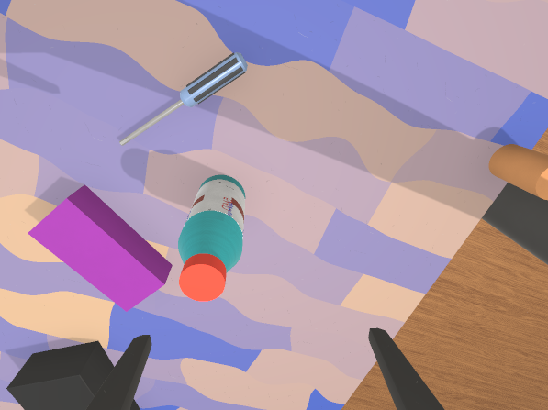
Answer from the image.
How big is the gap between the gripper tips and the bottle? 12.2 cm.
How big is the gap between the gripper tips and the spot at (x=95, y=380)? 39.2 cm.
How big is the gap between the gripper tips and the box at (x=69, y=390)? 39.6 cm.
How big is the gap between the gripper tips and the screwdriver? 23.4 cm.
